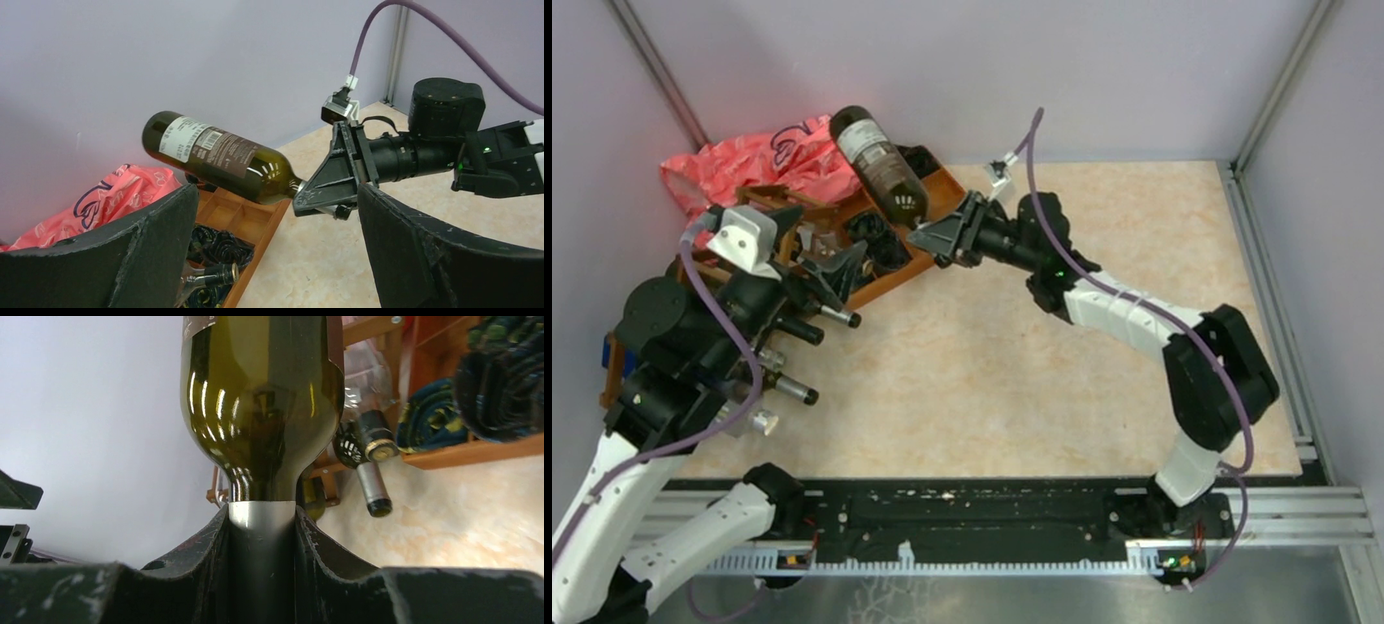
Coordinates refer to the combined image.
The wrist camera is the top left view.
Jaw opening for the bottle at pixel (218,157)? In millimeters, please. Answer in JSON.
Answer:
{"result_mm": 69}
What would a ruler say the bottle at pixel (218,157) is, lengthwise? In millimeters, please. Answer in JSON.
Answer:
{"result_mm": 224}
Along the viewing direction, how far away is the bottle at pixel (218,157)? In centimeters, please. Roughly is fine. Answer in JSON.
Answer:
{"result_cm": 34}
